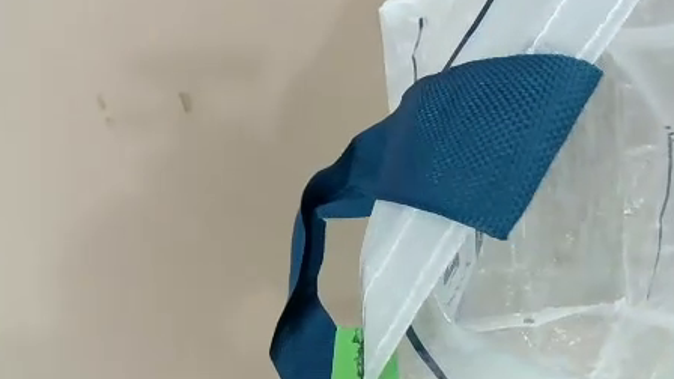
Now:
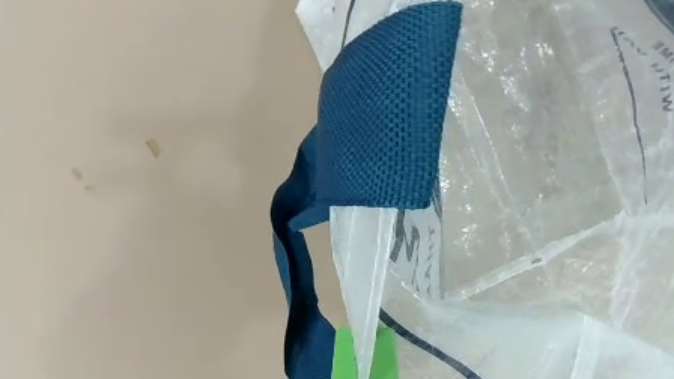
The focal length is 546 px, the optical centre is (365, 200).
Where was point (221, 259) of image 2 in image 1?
[221, 230]
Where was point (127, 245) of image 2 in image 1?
[131, 189]
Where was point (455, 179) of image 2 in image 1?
hidden
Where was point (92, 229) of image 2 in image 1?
[101, 162]
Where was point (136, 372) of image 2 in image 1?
[102, 314]
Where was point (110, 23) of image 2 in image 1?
out of view
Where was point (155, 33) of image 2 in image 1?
out of view
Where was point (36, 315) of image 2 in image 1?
[20, 229]
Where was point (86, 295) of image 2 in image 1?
[76, 225]
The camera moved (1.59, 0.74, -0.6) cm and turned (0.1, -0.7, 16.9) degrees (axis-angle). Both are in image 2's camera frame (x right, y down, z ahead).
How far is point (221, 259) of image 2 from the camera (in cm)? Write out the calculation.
Same point in image 1: (221, 230)
Lens distortion: small
Without the rotation = (221, 230) rotated by (-0.1, 0.7, -16.9) degrees = (243, 270)
Parallax in x = 243 - 221 = 22 px
Pixels from centre = 243 - 365 = -122 px
Depth = (focal length * move right - pixels from centre * move ahead) / parallax = (546 * 1.59 - (-122) * (-0.6)) / 22 = (868.14 - 73.2) / 22 = 794.94 / 22 = 36.1 cm
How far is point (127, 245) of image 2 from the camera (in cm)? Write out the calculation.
Same point in image 1: (131, 189)
Lens distortion: too large to triangulate
Estimated depth ~ 35.7 cm
